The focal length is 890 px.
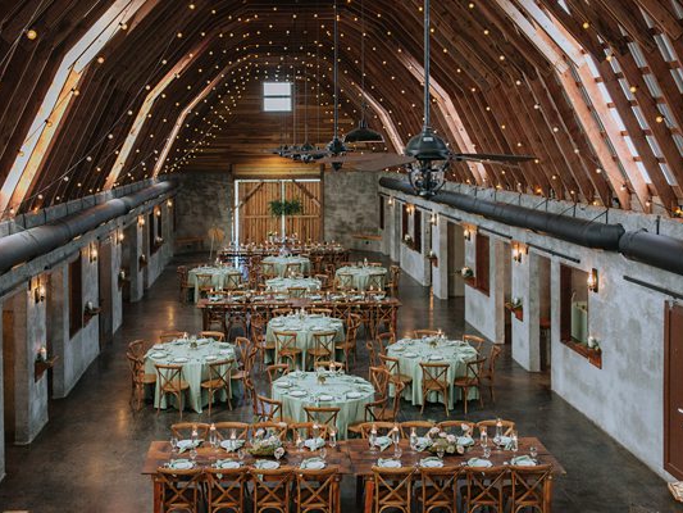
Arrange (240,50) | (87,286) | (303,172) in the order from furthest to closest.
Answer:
(303,172) → (240,50) → (87,286)

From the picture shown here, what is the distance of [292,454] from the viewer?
979 centimetres

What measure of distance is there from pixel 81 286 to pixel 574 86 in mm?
10049

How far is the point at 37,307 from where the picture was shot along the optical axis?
1399cm

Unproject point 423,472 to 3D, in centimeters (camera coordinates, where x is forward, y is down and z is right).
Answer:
(925, 223, 85)

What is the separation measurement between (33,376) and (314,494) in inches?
227

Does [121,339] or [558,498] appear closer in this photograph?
[558,498]

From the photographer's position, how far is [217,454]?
973 cm

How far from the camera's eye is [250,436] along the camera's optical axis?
12.9 meters

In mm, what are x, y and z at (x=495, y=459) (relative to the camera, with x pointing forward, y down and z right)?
(9581, 2174, 1646)

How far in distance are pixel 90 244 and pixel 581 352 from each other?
9.87m

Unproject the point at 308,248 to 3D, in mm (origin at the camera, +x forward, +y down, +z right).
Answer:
(31165, -290, -1162)

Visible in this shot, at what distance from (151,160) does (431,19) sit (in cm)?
1339

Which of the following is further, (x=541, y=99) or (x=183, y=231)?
(x=183, y=231)

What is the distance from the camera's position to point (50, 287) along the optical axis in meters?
15.6

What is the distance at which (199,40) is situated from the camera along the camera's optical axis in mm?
19355

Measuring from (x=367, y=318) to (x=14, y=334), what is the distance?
887 cm

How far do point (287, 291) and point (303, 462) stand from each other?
11.9 metres

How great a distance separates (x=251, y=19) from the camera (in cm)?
2199

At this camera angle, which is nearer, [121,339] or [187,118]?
[121,339]

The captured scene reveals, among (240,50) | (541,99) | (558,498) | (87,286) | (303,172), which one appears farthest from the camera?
(303,172)

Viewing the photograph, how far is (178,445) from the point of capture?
990 centimetres

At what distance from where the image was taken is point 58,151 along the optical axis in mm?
13161
